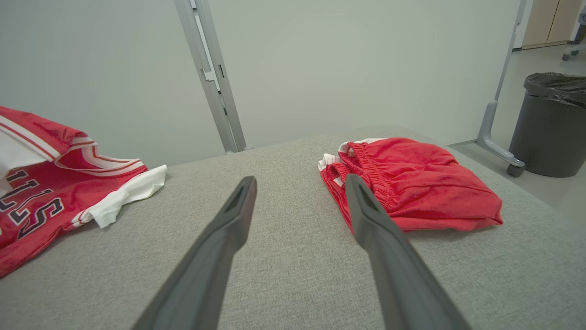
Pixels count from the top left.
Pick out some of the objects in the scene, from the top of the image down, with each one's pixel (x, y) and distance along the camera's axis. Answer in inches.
1. white rolling partition: [296, 69]; 26.8 in
2. white rolling partition: [124, 74]; 23.6 in
3. red sports jersey: [420, 186]; 8.7 in

